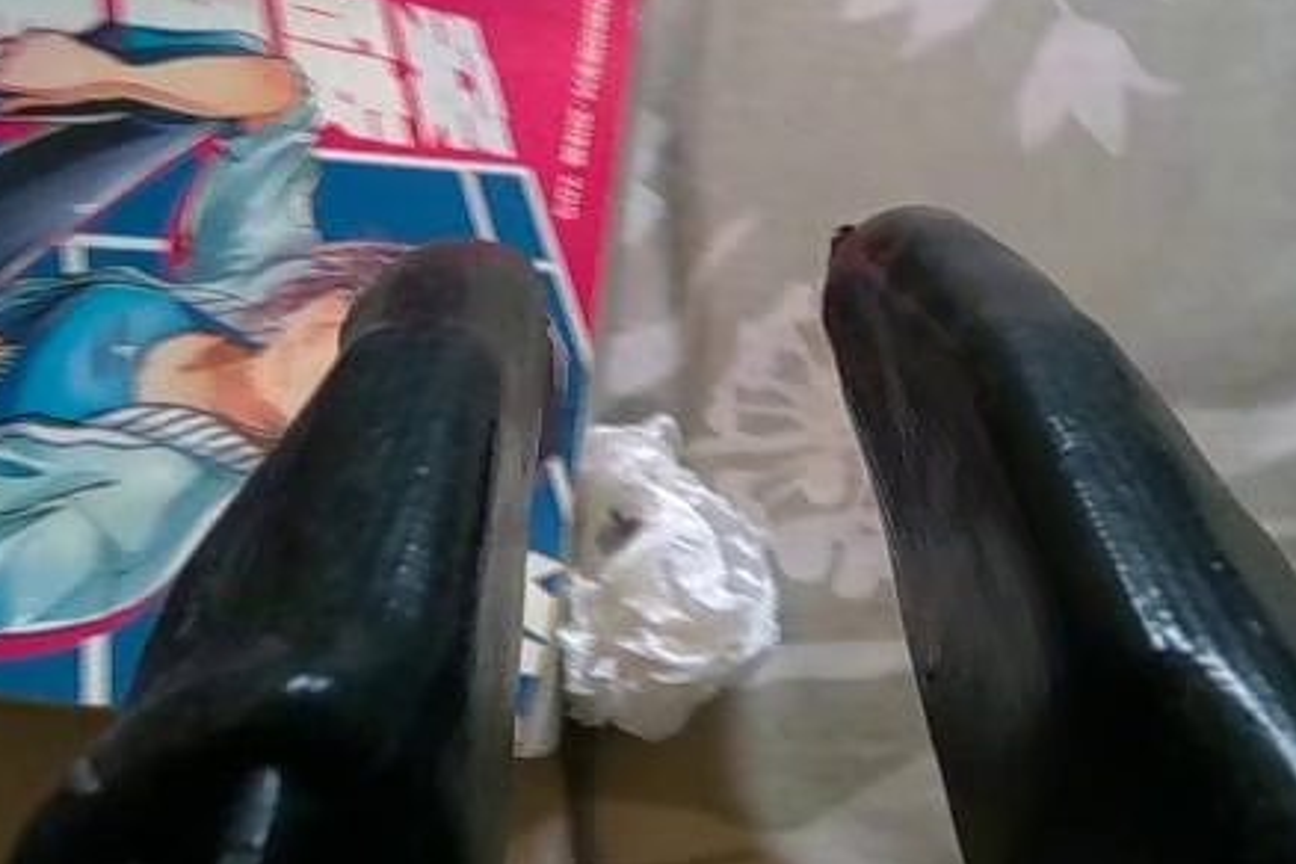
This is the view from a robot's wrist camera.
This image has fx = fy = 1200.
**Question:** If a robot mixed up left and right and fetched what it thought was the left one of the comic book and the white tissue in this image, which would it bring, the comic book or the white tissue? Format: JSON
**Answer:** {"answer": "the white tissue"}

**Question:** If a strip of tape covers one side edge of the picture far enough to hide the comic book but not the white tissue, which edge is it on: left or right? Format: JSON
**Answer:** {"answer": "left"}

